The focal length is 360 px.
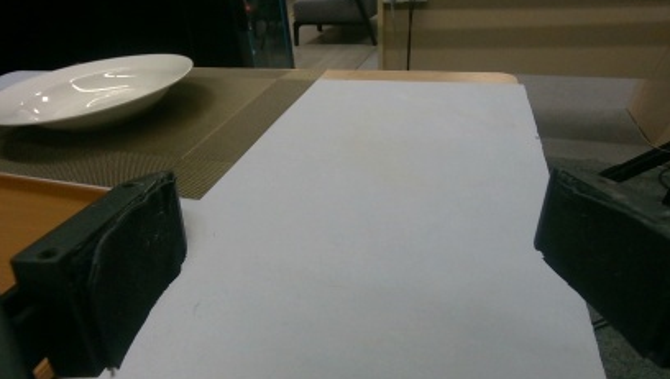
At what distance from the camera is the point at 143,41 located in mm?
1335

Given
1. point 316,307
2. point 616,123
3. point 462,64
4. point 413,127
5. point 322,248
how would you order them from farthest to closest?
1. point 616,123
2. point 462,64
3. point 413,127
4. point 322,248
5. point 316,307

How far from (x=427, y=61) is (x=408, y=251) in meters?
1.414

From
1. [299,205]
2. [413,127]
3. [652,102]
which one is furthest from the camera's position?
[652,102]

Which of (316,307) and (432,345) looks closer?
(432,345)

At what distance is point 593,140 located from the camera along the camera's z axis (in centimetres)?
158.3

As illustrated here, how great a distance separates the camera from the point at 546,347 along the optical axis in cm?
14.6

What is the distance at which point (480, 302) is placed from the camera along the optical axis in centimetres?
16.7

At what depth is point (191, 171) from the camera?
28.9 centimetres

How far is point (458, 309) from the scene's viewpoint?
16.5cm

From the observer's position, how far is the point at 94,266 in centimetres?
6.1

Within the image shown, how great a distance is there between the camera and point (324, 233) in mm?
215

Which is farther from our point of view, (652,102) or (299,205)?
(652,102)

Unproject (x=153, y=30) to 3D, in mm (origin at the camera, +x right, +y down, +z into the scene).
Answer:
(-684, -601, 1334)

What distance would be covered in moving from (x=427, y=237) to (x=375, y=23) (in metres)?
3.382

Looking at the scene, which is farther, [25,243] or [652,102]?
[652,102]

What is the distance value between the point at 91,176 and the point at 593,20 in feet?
5.140

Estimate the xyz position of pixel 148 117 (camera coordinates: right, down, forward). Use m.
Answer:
(-0.208, -0.081, 0.396)

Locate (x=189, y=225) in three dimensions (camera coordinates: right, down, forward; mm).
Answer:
(-95, 24, 234)

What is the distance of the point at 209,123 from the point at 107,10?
1.250 meters

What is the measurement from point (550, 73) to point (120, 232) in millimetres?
1619

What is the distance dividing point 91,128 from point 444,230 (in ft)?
1.127

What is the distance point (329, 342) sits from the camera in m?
0.158
